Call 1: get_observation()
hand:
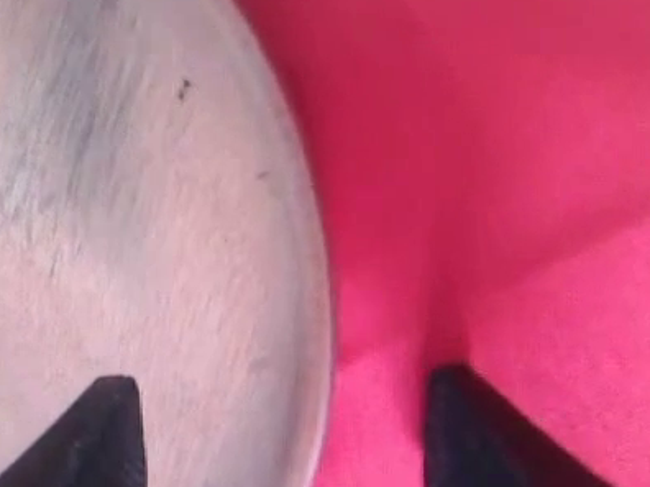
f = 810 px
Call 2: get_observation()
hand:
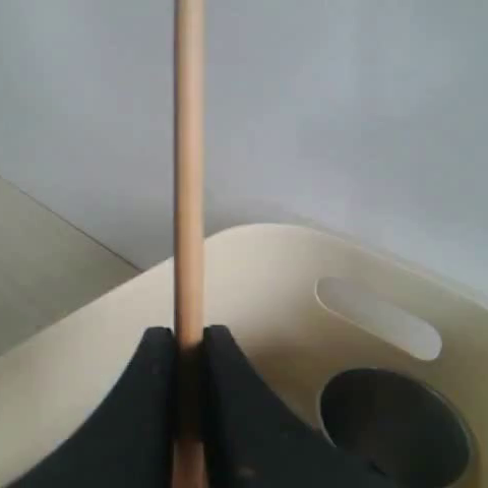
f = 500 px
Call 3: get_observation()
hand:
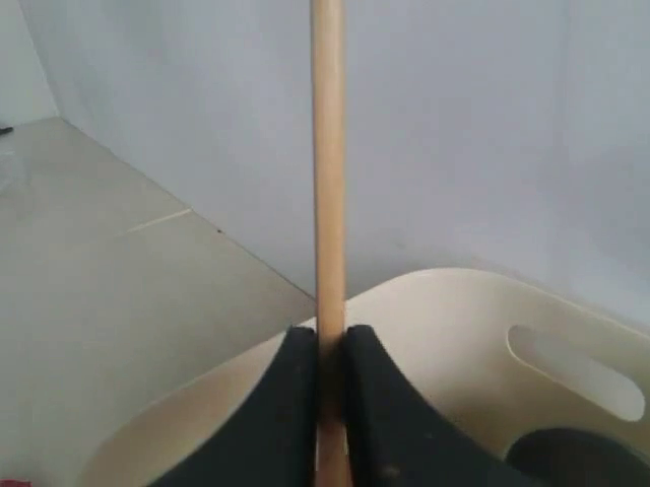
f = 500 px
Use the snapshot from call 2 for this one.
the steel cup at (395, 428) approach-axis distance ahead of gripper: 4.5 inches.
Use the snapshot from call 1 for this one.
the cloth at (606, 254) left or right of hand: Right.
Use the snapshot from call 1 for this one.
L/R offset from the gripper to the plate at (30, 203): 1.9 inches to the left.
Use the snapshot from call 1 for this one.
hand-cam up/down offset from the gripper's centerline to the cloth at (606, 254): 1.2 inches up.
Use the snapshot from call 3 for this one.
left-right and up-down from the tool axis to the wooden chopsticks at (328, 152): 0.0 inches to the left / 2.0 inches up.
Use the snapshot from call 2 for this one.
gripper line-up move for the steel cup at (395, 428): 4.6 inches to the right / 4.9 inches down.
